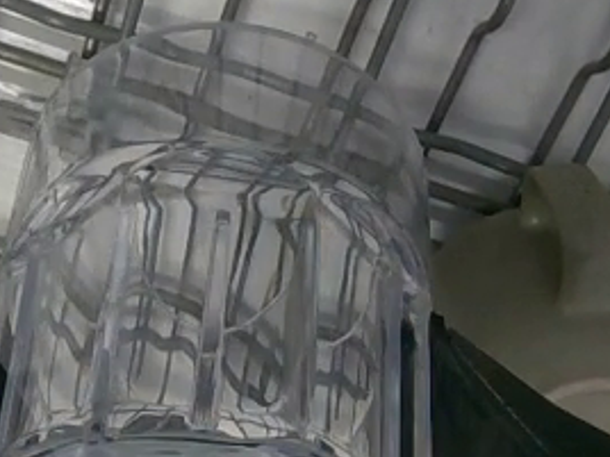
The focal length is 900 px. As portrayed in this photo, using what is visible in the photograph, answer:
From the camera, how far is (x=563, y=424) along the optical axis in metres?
0.102

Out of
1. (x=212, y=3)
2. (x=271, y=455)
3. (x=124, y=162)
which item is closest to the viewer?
(x=271, y=455)

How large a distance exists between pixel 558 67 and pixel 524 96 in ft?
0.035

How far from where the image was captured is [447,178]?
238 millimetres

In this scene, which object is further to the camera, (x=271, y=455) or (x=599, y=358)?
(x=599, y=358)

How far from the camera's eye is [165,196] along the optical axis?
12.3 cm

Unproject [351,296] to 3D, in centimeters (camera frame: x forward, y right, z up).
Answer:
(12.3, 0.6, -0.9)

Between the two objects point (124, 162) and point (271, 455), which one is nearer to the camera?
point (271, 455)

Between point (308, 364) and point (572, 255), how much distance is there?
0.095 metres

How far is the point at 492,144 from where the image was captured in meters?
0.234

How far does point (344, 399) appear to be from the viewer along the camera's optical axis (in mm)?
115

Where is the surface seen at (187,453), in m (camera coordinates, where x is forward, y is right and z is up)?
(0.104, -0.014, -0.026)

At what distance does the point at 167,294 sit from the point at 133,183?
19 millimetres

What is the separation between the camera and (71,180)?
12.8cm

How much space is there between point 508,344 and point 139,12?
0.113m

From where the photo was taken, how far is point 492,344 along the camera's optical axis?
0.201 meters

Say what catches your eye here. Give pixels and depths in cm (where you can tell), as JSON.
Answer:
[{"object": "clear glass", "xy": [221, 217]}, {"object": "beige cup", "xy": [586, 308], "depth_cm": 19.3}]

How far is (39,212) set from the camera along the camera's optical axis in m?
0.127
